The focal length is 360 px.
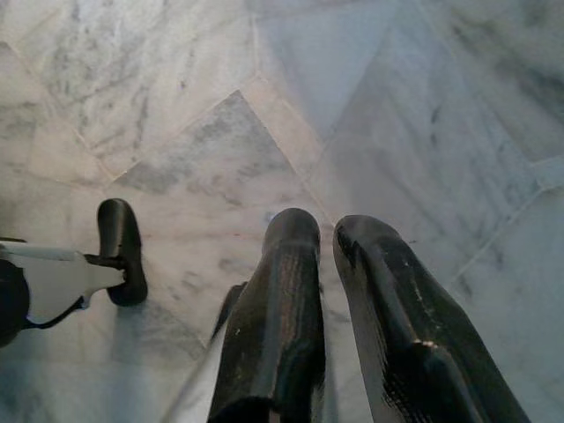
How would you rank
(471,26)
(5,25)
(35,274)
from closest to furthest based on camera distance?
(35,274), (471,26), (5,25)

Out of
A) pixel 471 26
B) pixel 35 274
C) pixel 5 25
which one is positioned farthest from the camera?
pixel 5 25

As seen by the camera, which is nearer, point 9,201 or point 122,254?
point 122,254

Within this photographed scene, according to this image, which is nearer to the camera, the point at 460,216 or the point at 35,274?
the point at 35,274

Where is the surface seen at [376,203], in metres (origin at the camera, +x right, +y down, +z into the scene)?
(0.162, -0.008, 0.606)

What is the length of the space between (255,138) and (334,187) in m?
0.162

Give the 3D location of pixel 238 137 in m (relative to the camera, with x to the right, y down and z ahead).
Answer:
(-0.078, -0.125, 0.621)

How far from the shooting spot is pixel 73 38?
64.4cm

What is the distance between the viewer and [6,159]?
66.4cm

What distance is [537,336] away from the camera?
0.596 meters

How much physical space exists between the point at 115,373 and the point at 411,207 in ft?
2.034

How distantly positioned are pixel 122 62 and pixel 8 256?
1.352 ft

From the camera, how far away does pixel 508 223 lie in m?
0.594

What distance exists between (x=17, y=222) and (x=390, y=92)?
2.390 feet

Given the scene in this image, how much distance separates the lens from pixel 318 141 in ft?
1.999

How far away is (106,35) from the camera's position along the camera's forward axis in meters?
0.638

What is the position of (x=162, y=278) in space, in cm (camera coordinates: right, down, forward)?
(-21.9, 12.8, 64.2)

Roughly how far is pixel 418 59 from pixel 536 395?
606 mm

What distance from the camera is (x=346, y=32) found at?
1.967 ft

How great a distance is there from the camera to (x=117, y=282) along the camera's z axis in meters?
0.588

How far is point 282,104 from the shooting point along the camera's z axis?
613 mm

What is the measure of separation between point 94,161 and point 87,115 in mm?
87
